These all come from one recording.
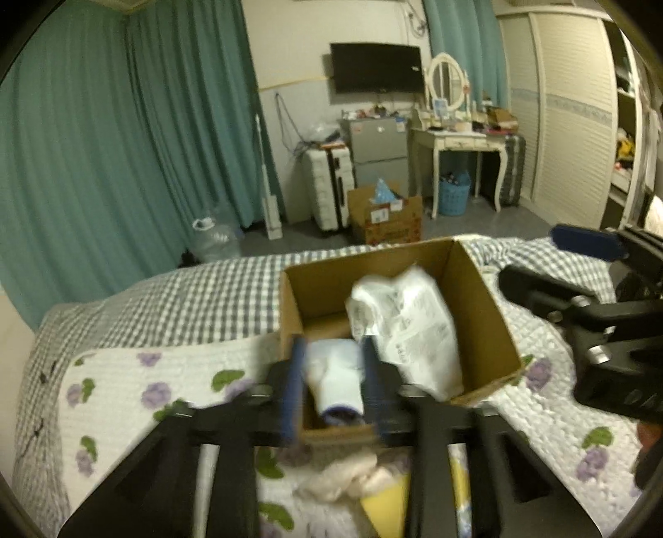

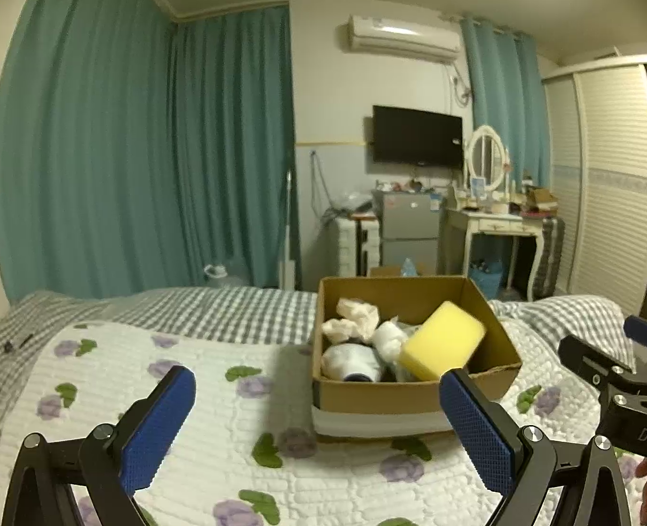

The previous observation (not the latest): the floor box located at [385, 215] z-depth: 1.46 m
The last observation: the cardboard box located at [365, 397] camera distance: 0.24 m
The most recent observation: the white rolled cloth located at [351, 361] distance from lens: 0.29 m
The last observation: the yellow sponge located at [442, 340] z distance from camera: 0.31 m
